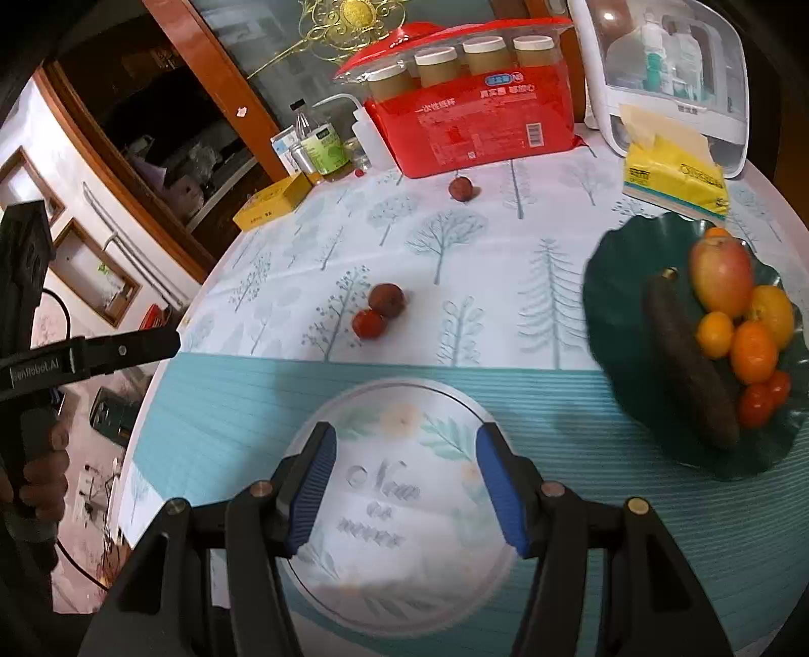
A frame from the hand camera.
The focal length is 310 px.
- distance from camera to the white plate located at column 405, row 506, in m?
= 0.195
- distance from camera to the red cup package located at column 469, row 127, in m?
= 0.336
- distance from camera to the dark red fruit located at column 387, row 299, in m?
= 0.271
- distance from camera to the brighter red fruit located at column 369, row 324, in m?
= 0.272
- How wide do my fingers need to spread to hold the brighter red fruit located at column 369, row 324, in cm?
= 2.8
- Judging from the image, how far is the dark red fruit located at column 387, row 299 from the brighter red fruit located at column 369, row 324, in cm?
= 2.7
